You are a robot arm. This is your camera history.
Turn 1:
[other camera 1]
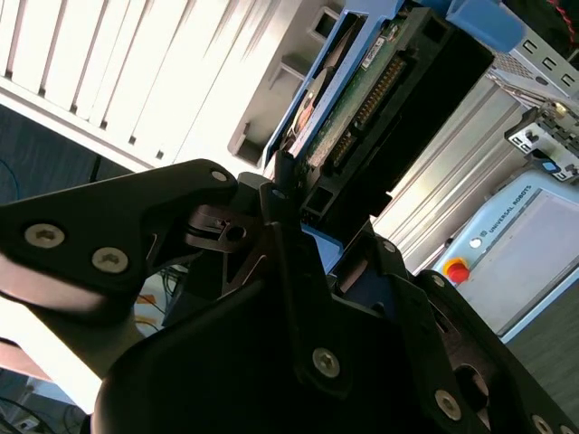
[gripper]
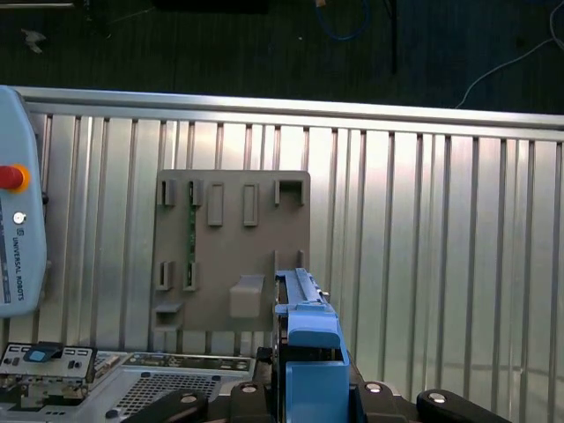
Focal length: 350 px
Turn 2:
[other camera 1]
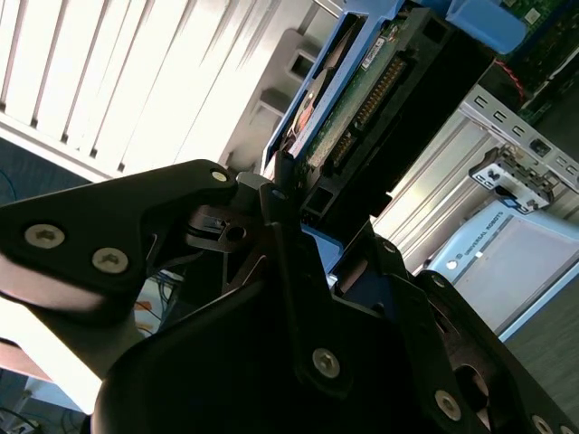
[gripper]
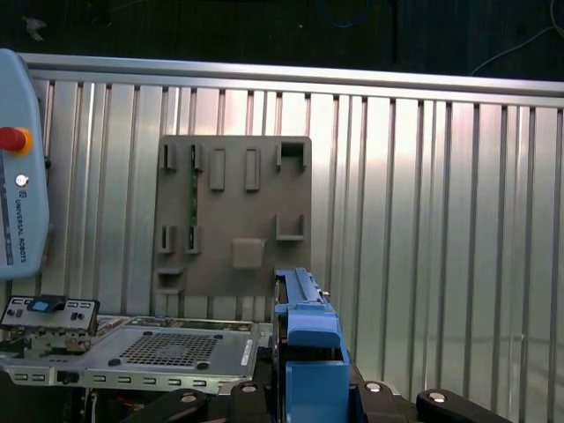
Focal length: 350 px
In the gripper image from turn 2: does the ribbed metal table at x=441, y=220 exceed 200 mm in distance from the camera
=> yep
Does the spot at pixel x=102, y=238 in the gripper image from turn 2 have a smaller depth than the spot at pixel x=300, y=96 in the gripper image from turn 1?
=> yep
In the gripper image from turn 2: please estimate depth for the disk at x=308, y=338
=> 115 mm
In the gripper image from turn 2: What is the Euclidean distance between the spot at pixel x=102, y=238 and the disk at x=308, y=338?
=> 440 mm
